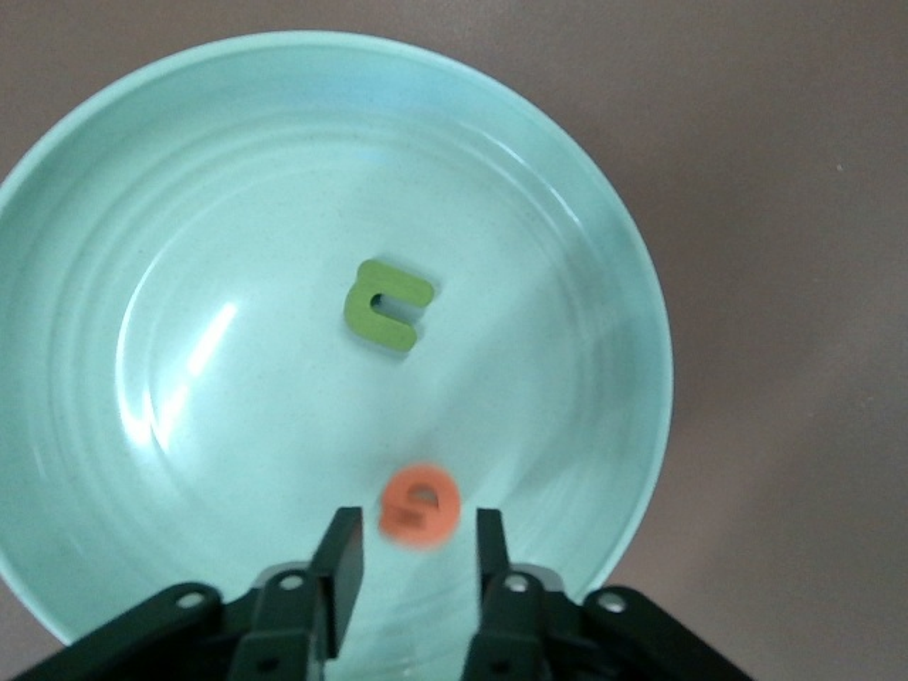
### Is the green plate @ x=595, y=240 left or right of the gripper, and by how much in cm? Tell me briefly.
Probably 5.2 cm to the right.

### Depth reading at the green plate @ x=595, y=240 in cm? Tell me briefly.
Somewhere near 16.5 cm.

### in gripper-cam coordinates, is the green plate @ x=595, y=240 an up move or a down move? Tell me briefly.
Up.

